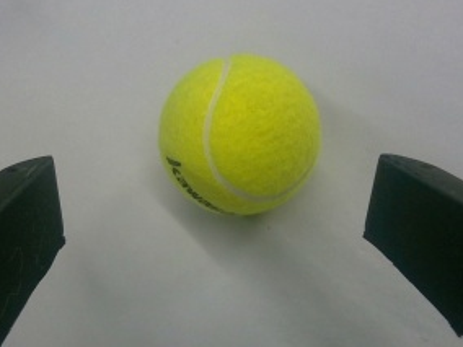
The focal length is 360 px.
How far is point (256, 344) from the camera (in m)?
0.142
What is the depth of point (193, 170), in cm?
13.0
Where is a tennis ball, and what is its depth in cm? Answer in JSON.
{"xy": [240, 127], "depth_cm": 11.9}
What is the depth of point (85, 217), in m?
0.187
